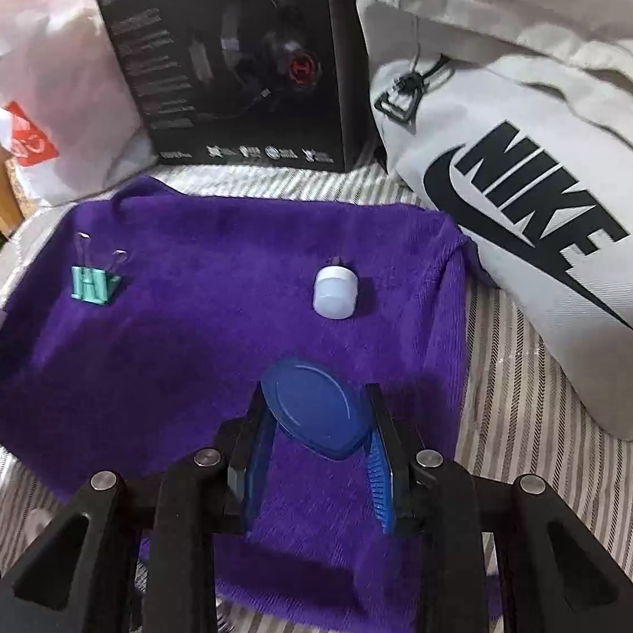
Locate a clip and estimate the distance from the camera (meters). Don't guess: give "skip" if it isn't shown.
<93, 282>, 0.221 metres
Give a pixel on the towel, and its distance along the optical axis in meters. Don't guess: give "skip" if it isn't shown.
<200, 344>, 0.197 metres
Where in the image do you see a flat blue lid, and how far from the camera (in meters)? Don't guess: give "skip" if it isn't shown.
<312, 411>, 0.093 metres
